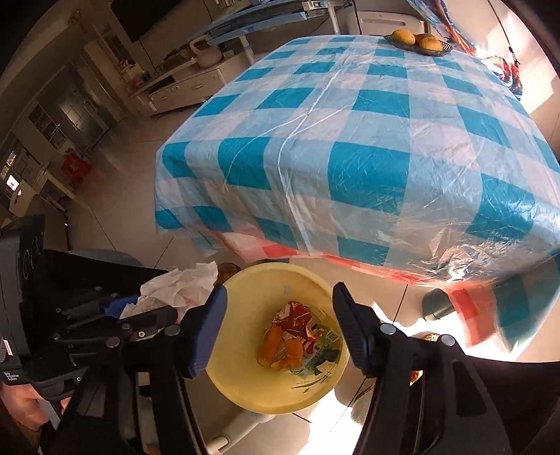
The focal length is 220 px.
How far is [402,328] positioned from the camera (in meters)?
0.408

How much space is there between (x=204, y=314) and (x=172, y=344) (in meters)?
0.022

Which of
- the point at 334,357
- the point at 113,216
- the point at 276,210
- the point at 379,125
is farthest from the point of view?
the point at 113,216

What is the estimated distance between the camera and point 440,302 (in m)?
0.333

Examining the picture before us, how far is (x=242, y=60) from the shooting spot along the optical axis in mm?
1058

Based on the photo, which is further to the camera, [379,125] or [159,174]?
[159,174]

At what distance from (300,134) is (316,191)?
49 millimetres

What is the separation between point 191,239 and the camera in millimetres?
476

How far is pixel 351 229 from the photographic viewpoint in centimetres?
18.8

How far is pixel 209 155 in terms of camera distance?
19.6 cm

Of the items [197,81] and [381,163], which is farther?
[197,81]

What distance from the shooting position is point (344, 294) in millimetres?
98

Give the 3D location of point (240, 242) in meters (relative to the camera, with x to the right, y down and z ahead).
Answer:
(-0.067, 0.013, 0.361)

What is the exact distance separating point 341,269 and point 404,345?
0.478 metres

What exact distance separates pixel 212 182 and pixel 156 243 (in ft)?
2.384

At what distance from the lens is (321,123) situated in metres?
0.162

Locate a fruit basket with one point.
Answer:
(418, 44)

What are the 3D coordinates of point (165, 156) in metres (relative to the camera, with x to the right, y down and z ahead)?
(-0.147, -0.100, 0.235)
